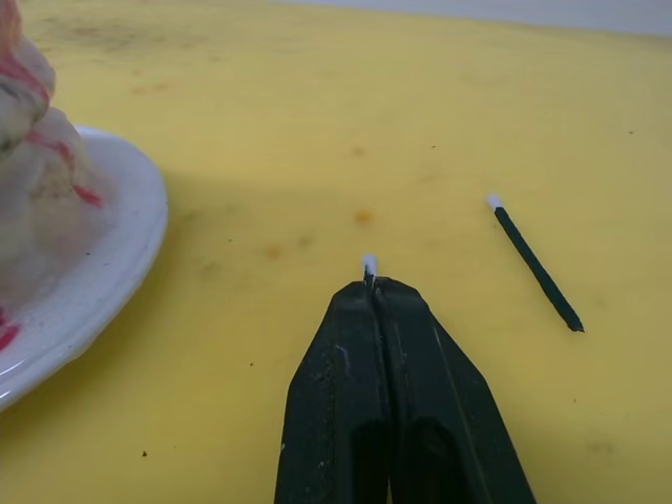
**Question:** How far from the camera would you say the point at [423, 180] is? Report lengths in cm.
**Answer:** approx. 15.4 cm

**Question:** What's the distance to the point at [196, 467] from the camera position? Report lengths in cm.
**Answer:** approx. 8.0 cm

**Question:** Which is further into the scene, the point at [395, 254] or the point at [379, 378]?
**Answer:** the point at [395, 254]

